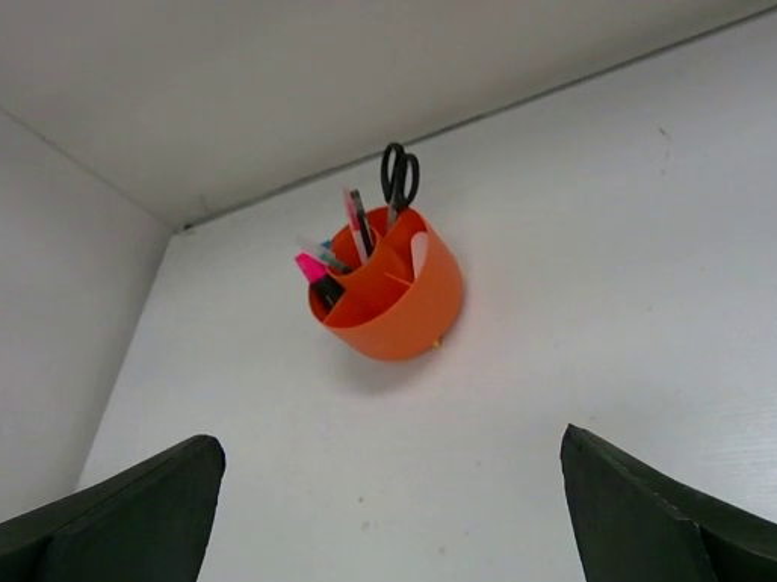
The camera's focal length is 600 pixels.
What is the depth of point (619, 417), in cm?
49.4
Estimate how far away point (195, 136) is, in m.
0.881
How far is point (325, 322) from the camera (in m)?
0.591
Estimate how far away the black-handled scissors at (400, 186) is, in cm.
57.4
